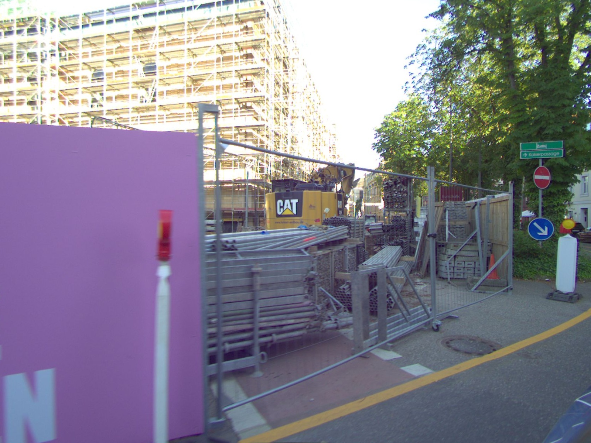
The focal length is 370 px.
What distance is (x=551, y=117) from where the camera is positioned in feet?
35.5

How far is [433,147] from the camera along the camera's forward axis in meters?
30.5

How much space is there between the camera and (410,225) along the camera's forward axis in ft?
46.2

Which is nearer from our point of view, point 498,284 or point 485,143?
point 498,284

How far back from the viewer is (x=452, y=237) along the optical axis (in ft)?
31.4

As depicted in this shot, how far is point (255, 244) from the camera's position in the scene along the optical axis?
4393 mm

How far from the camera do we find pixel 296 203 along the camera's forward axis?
1308 centimetres

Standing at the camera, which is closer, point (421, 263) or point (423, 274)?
point (423, 274)

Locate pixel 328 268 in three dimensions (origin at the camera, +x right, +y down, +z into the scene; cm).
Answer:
(56, 78, 630)

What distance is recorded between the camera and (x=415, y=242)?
45.0 ft

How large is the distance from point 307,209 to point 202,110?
34.7 ft

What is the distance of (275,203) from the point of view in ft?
44.4

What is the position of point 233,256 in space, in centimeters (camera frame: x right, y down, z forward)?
(-60, 33, 354)

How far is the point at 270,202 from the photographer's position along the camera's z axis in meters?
13.7

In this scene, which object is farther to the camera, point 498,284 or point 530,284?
point 530,284

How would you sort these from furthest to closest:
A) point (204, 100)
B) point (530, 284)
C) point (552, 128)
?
point (552, 128) → point (530, 284) → point (204, 100)

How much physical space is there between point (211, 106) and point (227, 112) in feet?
0.37

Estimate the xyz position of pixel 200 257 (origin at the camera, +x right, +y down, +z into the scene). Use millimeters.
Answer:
(-938, 341, 3594)

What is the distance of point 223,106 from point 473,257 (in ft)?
26.9

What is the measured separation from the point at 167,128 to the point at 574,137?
39.7 ft

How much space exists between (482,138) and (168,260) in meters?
24.3

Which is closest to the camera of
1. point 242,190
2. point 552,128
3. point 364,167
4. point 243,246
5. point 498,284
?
point 364,167

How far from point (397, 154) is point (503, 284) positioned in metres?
23.8
